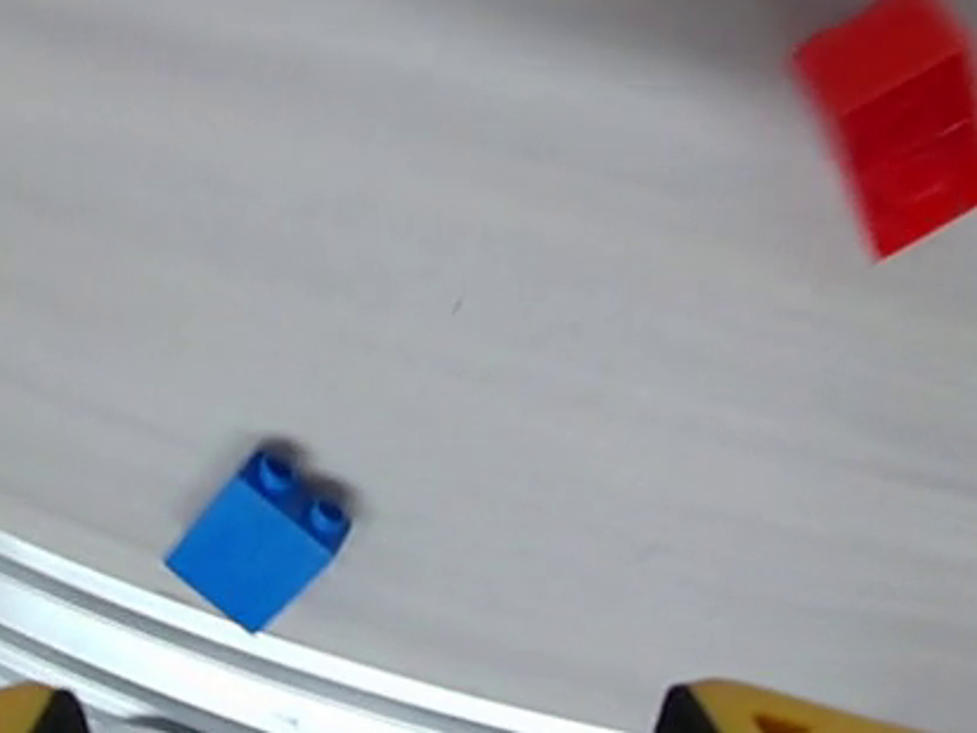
| the lone blue lego width estimate | 1.2 in |
| sensor-to-lone blue lego distance | 9.2 in |
